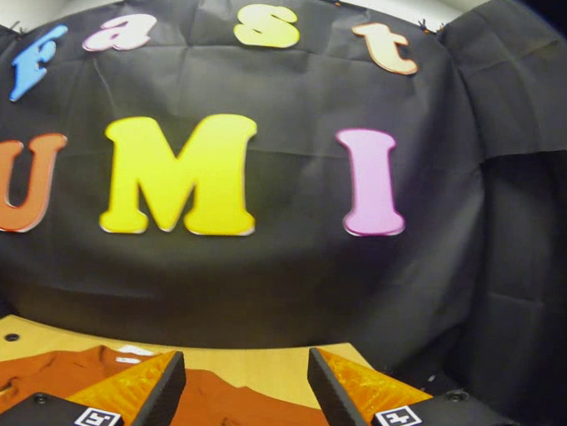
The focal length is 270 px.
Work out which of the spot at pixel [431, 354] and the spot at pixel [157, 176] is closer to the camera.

The spot at pixel [157, 176]

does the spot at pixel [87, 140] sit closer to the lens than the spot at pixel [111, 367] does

No

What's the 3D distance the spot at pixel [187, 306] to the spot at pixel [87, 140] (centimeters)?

55 centimetres

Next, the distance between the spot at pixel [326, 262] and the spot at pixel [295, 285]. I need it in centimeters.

10 centimetres

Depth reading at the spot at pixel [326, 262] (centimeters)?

64 centimetres

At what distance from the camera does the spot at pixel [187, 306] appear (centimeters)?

57 centimetres

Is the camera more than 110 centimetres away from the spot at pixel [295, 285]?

No

